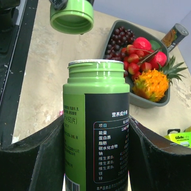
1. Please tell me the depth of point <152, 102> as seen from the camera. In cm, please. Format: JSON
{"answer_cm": 45.5}
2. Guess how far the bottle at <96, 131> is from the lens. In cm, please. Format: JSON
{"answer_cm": 9.5}
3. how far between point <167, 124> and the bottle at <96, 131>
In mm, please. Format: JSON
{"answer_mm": 494}
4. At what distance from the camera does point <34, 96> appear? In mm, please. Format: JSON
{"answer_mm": 406}
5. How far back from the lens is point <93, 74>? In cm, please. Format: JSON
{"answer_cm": 9.6}
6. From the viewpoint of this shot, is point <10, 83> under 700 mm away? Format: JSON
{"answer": true}
